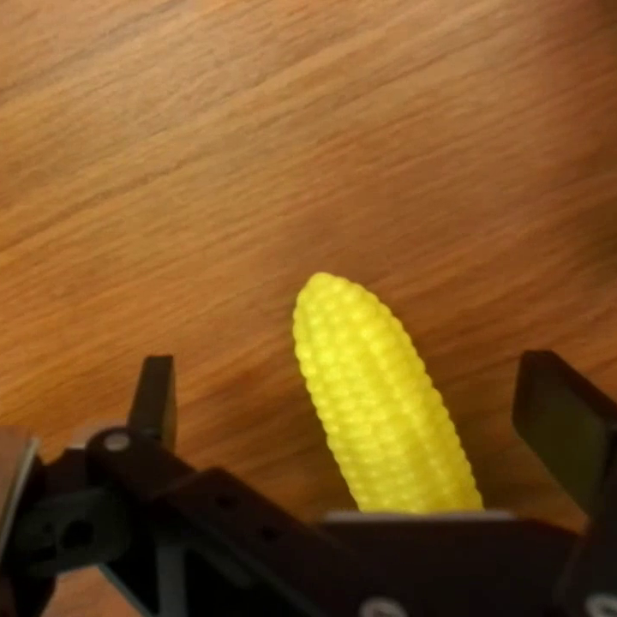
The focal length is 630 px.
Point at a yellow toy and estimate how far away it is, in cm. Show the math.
Pixel: (386, 410)
Edge pixels: (321, 423), (431, 379)
Size in the image = √((431 − 321)² + (423 − 379)²) = 118 px
True size ≈ 3.1 cm
Distance from the camera = focal length × true size / size in the image = 630 × 3.1 / 118 = 16.6 cm
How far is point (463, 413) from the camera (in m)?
0.190
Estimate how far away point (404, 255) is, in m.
0.186
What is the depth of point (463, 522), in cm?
9.7
